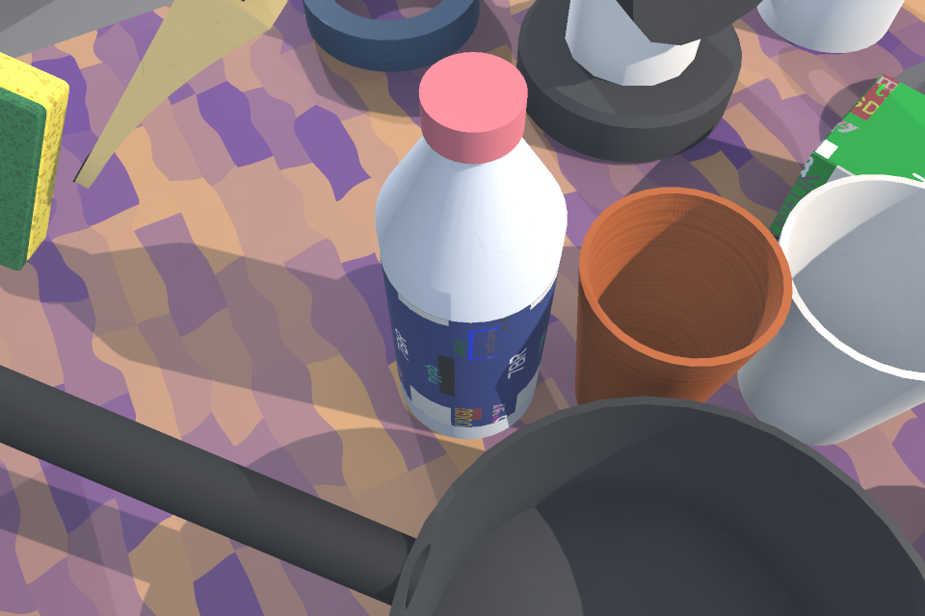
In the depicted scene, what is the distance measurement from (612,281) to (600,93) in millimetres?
131

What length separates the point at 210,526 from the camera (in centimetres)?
25.4

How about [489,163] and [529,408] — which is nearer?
[489,163]

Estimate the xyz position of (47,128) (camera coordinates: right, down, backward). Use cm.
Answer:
(-15.8, -6.9, -31.4)

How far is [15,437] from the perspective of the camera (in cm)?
25.2

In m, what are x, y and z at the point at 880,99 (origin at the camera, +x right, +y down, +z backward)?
(0.191, -0.096, -0.377)

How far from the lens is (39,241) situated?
365mm

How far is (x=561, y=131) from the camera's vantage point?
44.4cm

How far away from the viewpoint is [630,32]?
0.401 meters

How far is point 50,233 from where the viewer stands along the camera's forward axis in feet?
1.400

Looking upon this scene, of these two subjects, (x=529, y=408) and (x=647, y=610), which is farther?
(x=529, y=408)

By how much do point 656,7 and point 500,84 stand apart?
16.5 centimetres

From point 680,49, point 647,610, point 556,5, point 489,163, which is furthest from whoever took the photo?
point 556,5

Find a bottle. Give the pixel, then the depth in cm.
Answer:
(470, 250), 25.1 cm

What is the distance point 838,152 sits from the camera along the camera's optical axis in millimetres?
362

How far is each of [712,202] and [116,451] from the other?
0.732 ft

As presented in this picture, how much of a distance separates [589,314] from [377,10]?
30.4cm

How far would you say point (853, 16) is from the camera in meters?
0.469
